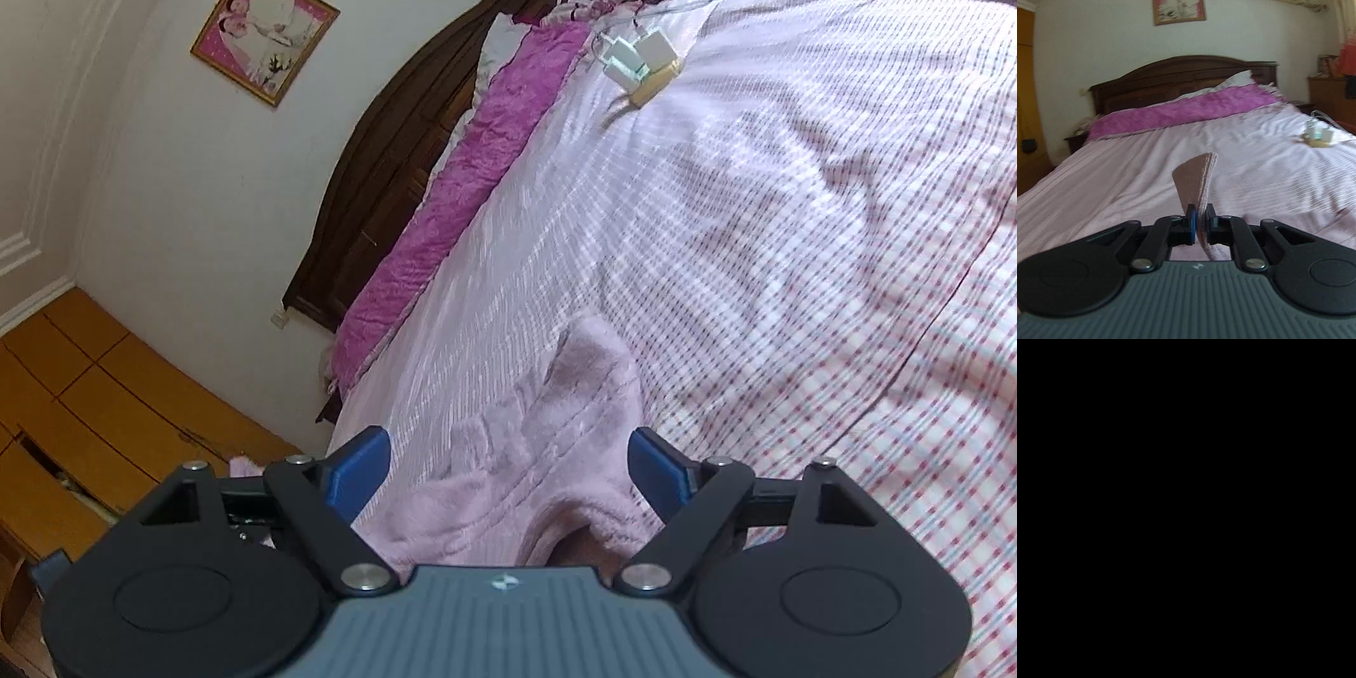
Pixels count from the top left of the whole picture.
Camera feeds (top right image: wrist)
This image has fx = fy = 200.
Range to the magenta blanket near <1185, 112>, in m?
1.453 metres from the camera.
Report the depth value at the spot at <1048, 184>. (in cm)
About 67.9 centimetres from the camera.
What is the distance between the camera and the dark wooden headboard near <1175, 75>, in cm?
Somewhere near 186.7 centimetres.
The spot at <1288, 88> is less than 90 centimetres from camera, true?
no
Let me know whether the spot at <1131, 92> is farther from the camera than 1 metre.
yes
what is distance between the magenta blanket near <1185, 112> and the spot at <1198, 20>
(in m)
It comes to 1.228 metres.
